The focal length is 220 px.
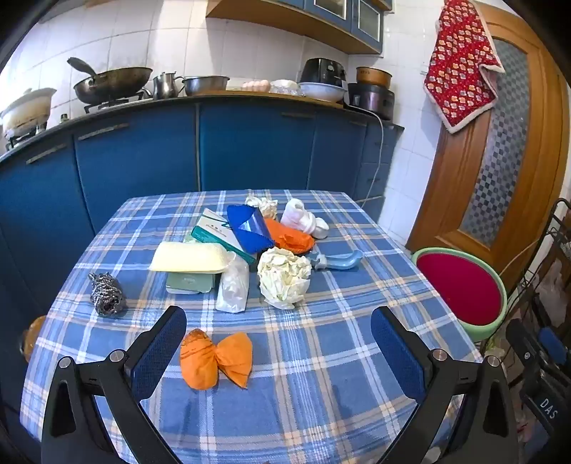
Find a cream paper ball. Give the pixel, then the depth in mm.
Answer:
[284,277], 228 mm

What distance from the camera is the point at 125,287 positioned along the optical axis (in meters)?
0.235

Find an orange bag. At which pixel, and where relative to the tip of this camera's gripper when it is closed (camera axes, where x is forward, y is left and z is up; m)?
(289, 236), offset (0.171, -0.012, 0.046)

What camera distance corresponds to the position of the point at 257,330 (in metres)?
0.211

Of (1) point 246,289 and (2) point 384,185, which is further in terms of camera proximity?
(2) point 384,185

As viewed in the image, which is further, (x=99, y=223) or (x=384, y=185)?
(x=384, y=185)

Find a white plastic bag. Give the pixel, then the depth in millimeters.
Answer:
(234,286), 220 millimeters

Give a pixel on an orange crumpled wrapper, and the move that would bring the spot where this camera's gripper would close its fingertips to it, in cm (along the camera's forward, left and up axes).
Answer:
(216, 359), offset (3.3, 5.4, -6.3)

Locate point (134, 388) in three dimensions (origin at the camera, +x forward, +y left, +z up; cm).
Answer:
(5.1, 5.1, -5.0)

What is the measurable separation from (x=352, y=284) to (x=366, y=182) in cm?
111.4

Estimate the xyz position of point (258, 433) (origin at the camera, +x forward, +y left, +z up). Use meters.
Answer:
(0.125, 0.017, -0.149)

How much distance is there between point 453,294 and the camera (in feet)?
1.388

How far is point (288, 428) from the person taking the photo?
0.130 m

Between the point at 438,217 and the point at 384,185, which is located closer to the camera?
the point at 438,217

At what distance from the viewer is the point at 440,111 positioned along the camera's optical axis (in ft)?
2.538

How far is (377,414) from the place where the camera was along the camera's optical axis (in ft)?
0.445

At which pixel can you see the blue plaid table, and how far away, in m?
(321, 375), 0.173 m

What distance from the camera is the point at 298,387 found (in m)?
0.162

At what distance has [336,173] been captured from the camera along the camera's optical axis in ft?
3.336

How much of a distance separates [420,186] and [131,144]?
1.518m

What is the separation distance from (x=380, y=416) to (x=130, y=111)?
29.82 inches

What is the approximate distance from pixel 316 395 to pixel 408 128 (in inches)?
59.79

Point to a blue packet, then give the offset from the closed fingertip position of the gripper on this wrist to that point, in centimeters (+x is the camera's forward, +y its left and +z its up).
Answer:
(250, 227), offset (13.7, 3.7, 5.5)
